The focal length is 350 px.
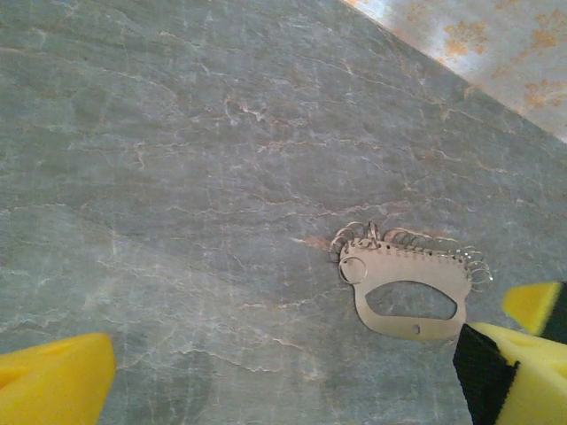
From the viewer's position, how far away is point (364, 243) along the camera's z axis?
1.020 ft

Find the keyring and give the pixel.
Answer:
(399,266)

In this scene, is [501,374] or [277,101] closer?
[501,374]

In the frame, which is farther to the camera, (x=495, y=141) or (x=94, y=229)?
(x=495, y=141)

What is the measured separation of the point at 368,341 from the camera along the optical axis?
0.280 meters

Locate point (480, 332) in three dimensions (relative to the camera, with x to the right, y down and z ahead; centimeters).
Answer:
(4.7, 2.8, 8.1)

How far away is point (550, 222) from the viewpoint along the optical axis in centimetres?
43.4

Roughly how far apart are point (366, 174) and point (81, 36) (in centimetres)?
27.0

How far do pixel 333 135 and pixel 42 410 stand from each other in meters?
0.313

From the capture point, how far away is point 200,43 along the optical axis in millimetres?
315

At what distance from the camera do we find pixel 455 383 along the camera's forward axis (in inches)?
11.77

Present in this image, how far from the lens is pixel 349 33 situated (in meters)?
0.406

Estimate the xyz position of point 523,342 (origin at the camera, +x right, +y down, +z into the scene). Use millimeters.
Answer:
(53, 28, 75)

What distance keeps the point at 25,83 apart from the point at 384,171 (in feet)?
1.015

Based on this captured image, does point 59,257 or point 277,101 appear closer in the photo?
point 59,257

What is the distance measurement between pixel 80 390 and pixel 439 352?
303 millimetres

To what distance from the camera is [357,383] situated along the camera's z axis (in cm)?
26.4

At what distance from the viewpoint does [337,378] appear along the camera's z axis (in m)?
0.259
